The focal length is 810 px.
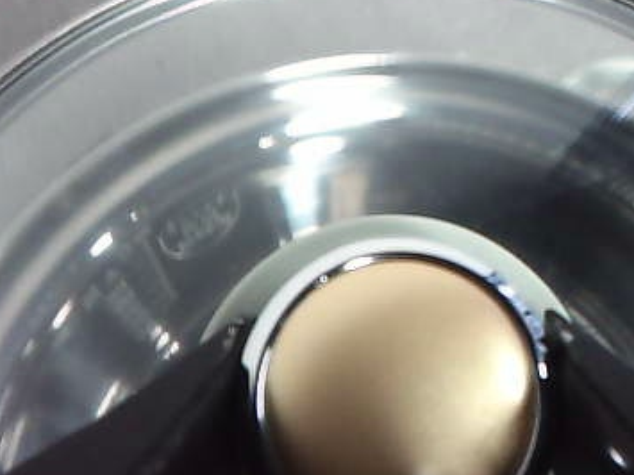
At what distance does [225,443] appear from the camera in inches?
4.34

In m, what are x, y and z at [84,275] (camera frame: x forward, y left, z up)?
(0.173, 0.047, -0.008)

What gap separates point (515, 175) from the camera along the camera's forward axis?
0.569ft

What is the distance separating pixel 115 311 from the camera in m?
0.174

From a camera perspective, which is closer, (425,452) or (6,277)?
(425,452)

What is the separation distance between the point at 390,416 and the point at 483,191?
0.080m

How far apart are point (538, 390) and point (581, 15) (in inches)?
3.65

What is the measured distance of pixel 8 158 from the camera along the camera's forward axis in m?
0.166

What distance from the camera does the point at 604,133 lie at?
6.59 inches

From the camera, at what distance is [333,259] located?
113mm

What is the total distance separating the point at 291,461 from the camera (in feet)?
0.348

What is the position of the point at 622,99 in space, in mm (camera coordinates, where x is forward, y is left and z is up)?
(165, -65, 29)

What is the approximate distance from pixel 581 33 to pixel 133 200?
10.1cm

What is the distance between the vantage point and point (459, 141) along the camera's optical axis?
0.572 ft

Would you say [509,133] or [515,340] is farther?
[509,133]

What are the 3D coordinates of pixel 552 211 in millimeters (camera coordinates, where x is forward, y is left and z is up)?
(172, -51, 5)

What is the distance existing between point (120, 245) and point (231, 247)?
0.074ft

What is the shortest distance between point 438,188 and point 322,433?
8.1 cm

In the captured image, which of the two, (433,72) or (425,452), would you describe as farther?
(433,72)

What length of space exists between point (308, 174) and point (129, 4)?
50mm

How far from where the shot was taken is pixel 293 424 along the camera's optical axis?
107mm
